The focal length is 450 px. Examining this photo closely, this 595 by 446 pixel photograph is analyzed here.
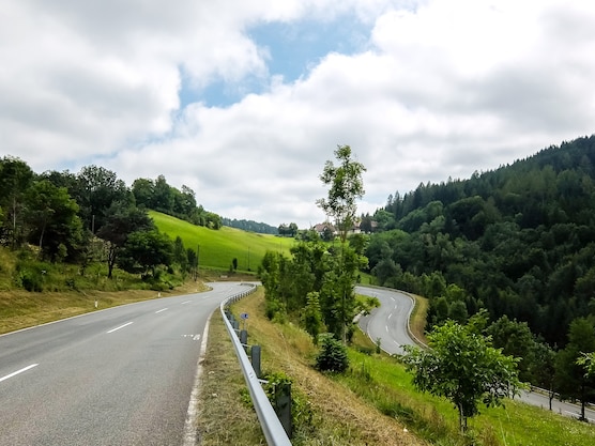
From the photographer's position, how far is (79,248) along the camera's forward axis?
46011mm

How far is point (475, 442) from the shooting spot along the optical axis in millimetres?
9279

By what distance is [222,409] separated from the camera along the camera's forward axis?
6393 mm

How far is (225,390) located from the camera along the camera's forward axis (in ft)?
24.7

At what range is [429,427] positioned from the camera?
32.4ft

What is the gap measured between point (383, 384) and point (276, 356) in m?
5.25

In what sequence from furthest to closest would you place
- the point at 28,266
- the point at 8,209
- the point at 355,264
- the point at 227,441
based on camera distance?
the point at 8,209 > the point at 28,266 > the point at 355,264 > the point at 227,441

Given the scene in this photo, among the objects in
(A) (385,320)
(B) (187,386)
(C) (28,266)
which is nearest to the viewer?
(B) (187,386)

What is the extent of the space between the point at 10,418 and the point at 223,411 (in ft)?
9.06

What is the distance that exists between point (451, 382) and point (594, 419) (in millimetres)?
39253

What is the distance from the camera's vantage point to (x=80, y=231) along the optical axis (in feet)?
153

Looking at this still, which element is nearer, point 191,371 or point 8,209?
point 191,371

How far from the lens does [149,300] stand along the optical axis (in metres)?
39.7

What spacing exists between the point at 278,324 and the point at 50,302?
1340 cm

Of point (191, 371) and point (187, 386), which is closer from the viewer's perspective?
point (187, 386)

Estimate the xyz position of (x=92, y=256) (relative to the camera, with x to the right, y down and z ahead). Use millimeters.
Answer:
(-22627, 3672, 48979)

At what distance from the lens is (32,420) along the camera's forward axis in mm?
5736

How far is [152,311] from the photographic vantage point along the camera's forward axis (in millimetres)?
26272

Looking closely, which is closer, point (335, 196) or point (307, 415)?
point (307, 415)

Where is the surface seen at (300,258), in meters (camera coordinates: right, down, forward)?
(0.21, 2.83, 35.66)

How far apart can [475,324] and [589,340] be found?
51.4 m

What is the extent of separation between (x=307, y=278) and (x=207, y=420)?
98.9 ft

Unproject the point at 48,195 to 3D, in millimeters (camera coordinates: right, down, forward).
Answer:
(-22677, -2528, 40385)
